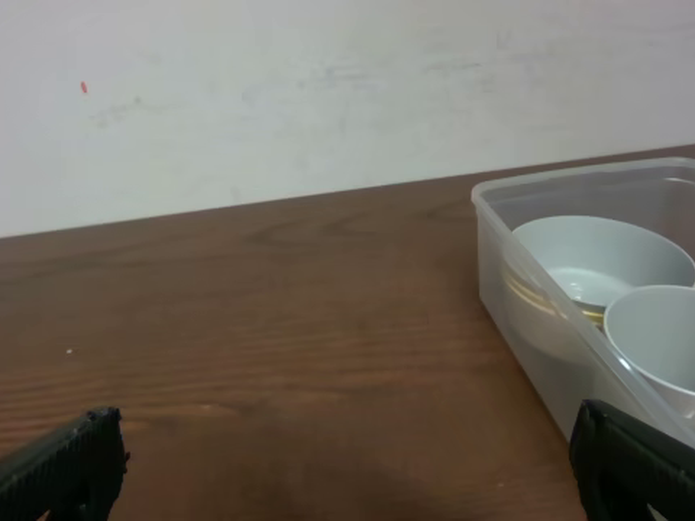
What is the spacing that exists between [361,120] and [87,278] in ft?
1.168

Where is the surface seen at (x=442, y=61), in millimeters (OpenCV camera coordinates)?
(111, -233, 551)

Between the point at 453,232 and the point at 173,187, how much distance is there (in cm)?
34.8

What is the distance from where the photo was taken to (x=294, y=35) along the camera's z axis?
0.517 m

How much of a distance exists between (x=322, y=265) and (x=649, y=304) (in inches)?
11.22

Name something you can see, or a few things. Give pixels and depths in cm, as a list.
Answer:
- white wall [233,87]: 53.6 cm

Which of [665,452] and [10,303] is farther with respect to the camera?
[10,303]

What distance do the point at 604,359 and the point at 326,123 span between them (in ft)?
1.454

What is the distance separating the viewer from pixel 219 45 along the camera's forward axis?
0.513 meters

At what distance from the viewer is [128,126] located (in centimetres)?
54.3

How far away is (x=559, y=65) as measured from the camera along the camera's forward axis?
0.572m

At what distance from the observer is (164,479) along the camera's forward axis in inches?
10.90

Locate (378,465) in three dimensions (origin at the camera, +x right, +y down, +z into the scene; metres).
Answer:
(0.018, 0.120, 0.274)

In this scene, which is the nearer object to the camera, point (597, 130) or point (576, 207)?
point (576, 207)

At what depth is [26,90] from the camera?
511mm

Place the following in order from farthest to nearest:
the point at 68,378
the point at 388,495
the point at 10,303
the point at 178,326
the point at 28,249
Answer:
the point at 28,249, the point at 10,303, the point at 178,326, the point at 68,378, the point at 388,495

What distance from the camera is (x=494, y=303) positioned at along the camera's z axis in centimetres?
35.9

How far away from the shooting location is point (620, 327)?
0.255 metres
